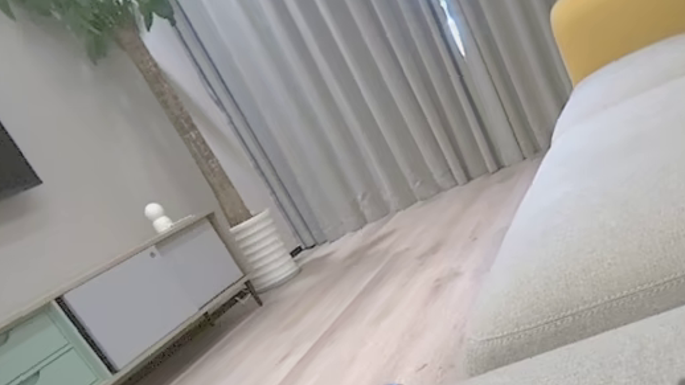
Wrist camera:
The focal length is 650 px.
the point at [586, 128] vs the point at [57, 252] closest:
point at [586, 128]
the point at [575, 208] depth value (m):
0.8
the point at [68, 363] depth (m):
2.4
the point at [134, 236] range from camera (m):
3.4
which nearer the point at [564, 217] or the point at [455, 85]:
point at [564, 217]
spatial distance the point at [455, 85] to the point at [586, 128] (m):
2.5
